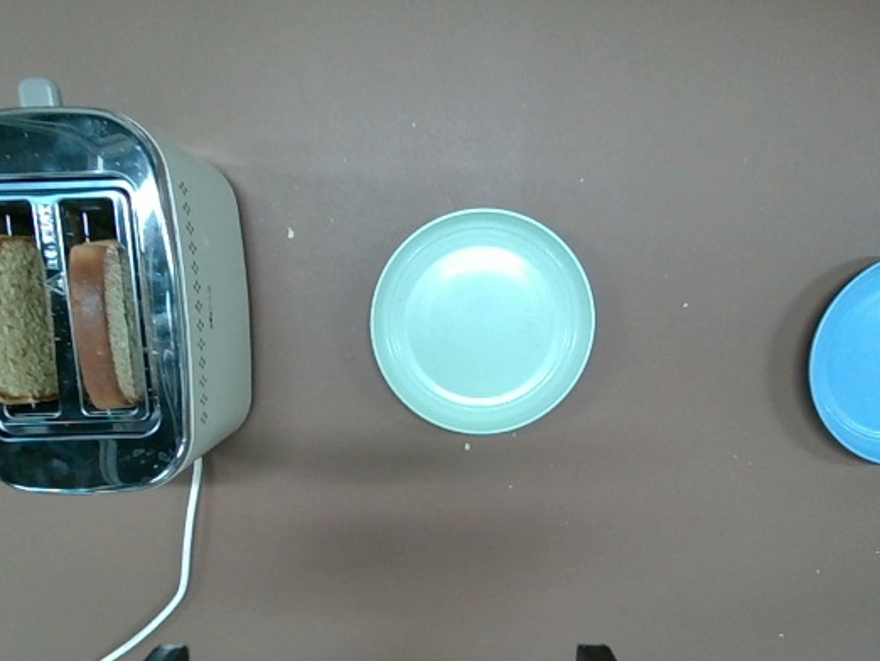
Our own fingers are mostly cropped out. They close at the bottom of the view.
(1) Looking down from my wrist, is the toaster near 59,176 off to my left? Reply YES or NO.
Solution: YES
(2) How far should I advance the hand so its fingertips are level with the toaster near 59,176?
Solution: 255 millimeters
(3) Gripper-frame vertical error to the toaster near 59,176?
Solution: up 187 millimeters
